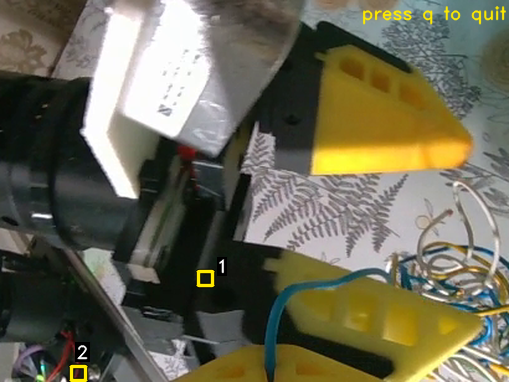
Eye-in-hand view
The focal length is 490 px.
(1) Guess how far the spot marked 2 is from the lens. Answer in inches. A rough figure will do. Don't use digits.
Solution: seventeen inches
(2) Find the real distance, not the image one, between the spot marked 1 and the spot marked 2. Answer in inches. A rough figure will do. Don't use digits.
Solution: fifteen inches
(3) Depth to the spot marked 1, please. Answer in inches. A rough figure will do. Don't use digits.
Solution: five inches
